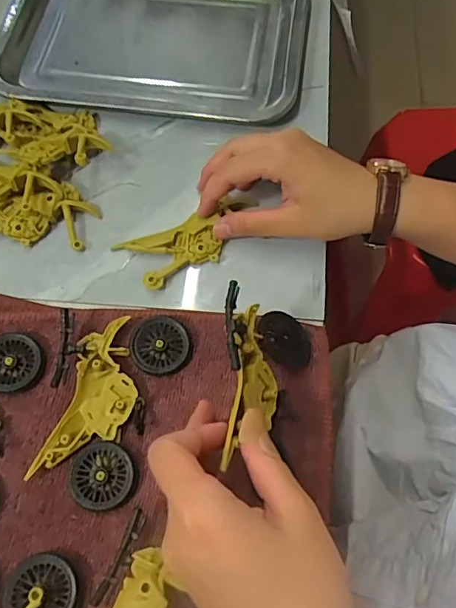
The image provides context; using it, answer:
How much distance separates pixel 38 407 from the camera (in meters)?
0.327

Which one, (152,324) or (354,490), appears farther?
(354,490)

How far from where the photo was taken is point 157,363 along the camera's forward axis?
1.082 feet

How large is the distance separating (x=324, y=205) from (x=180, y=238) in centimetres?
10.7

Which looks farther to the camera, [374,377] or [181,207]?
[374,377]

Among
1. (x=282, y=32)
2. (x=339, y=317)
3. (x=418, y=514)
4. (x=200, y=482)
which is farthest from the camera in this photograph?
(x=339, y=317)

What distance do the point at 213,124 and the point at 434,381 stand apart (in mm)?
274

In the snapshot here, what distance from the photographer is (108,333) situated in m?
0.336

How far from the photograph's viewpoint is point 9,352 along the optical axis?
1.094 ft

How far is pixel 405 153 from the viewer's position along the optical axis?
2.772 ft

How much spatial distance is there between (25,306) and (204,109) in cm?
20.4

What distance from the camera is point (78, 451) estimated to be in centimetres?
31.1

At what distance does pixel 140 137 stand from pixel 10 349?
0.192m

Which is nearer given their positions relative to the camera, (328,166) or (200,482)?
(200,482)

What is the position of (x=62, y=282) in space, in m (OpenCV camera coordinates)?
(-0.116, -0.015, 0.369)

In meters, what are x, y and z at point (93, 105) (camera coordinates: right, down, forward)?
(-0.105, -0.155, 0.405)

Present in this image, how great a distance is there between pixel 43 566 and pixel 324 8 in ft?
1.566

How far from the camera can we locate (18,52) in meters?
0.435

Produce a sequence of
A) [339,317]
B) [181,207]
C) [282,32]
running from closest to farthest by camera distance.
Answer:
[181,207] < [282,32] < [339,317]

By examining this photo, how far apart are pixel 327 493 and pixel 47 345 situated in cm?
19.6

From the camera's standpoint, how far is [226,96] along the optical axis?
425mm

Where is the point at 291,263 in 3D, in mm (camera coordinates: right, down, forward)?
(46, -29, 370)

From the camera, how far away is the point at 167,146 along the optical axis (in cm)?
40.9
